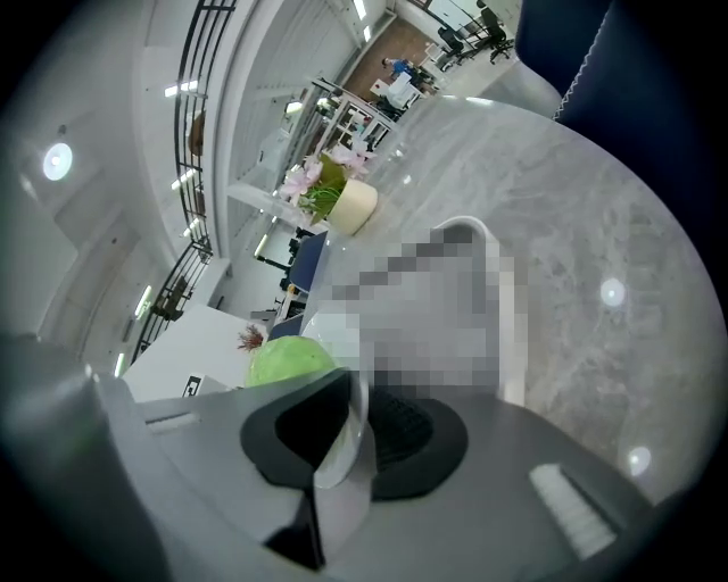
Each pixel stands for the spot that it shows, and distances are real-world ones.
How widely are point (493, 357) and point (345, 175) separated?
0.39 m

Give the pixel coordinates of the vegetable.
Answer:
(284, 362)

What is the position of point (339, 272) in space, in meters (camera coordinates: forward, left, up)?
(0.409, 0.052, 0.036)

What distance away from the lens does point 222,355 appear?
216.7cm

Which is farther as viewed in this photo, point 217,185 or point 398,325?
point 217,185

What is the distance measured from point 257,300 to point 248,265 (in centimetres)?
129.4

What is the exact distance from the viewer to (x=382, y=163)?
45.4 cm

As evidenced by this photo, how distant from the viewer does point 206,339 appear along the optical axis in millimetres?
2143

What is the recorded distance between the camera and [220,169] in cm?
201.6

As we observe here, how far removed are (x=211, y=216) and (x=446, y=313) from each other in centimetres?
438.5

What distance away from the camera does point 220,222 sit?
3022 mm

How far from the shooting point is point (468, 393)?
0.10 meters

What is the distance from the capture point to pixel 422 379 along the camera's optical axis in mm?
127

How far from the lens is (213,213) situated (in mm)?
2690

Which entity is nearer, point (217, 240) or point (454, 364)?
point (454, 364)

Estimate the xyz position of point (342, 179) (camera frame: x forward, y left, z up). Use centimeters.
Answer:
(32.9, 3.9, 22.8)

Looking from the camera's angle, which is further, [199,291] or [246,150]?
[199,291]

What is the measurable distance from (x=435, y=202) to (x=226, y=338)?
10.684ft
